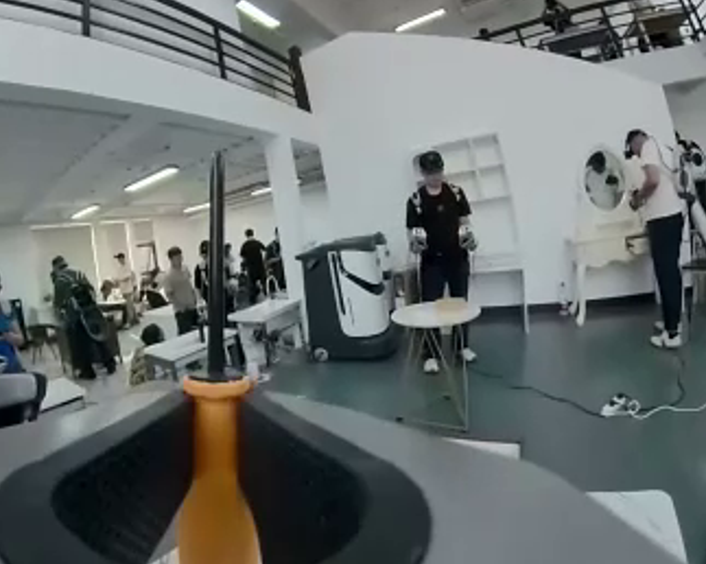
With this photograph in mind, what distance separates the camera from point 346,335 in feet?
9.704

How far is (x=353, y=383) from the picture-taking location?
262.4cm

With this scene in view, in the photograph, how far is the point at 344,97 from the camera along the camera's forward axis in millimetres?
3726

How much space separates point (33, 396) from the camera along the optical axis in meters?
0.179

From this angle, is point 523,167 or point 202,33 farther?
point 523,167

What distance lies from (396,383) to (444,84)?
2955 mm

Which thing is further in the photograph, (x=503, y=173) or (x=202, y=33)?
(x=503, y=173)

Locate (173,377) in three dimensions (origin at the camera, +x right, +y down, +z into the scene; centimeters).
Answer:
(-118.3, 70.6, 204.6)

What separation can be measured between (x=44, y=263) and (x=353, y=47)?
616.3cm

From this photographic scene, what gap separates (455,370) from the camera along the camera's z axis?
2675 millimetres

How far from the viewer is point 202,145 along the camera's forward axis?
3.441m

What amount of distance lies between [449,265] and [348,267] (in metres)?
0.837

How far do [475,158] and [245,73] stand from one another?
8.525 feet

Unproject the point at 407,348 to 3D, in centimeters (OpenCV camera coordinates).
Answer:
(50.4, 60.2, 319.0)

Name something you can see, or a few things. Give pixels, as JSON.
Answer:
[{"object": "screwdriver", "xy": [221, 510]}]

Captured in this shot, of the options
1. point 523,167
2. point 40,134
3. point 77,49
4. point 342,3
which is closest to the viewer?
point 77,49

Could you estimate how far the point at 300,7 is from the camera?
4.194 metres

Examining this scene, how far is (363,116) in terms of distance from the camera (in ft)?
12.112
